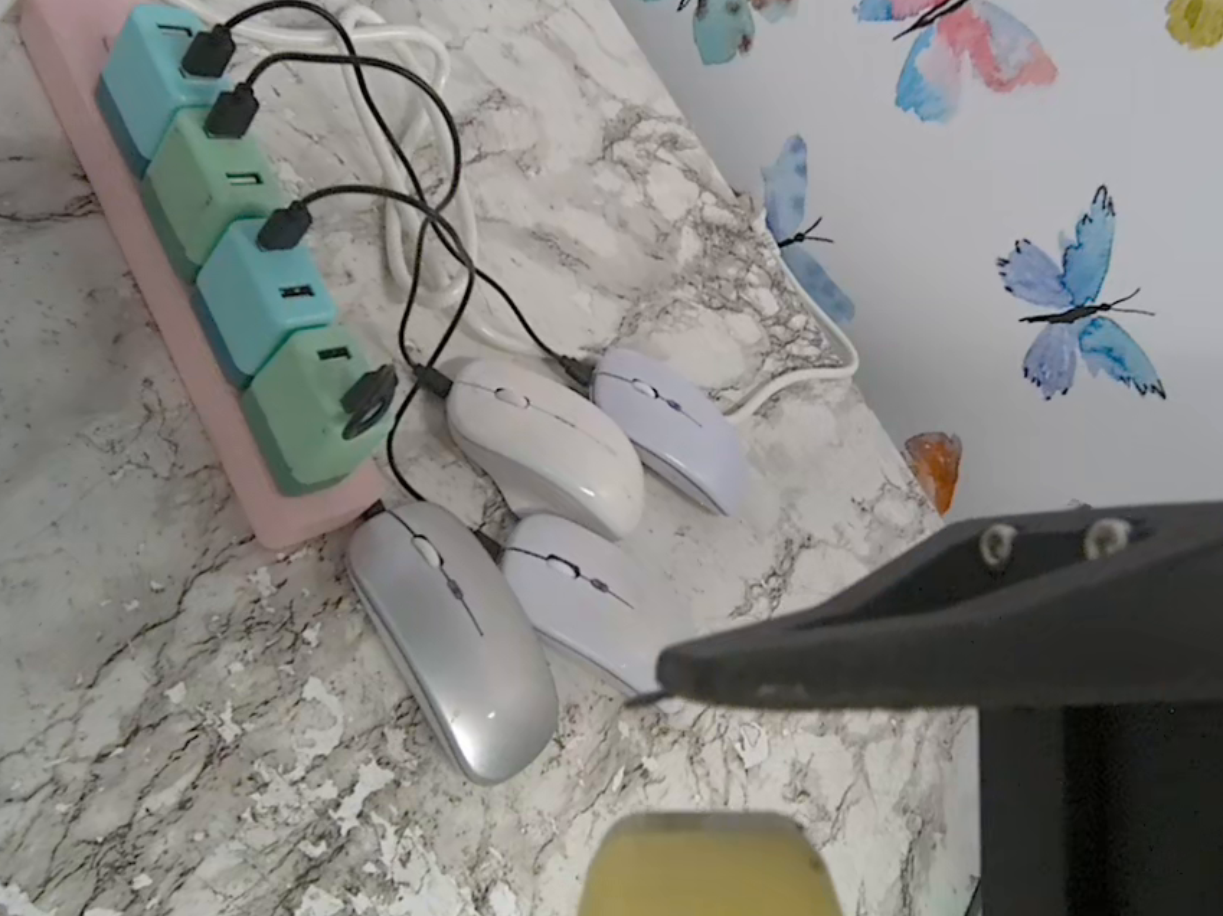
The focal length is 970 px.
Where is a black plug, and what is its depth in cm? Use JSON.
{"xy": [203, 61], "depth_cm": 33.8}
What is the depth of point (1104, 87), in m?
0.637
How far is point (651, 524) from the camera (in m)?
0.511
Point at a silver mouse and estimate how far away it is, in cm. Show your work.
Location: (434, 589)
Endpoints: (386, 507), (529, 760)
Size in pixels = √((529 - 386)² + (760 - 507)²) = 291 px
Physical size ≈ 11.0 cm
Depth = focal length · physical size / size in pixels = 970 · 11.0 / 291 = 36.7 cm
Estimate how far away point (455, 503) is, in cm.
43.4
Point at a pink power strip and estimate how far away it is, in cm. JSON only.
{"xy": [79, 7], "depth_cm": 37.8}
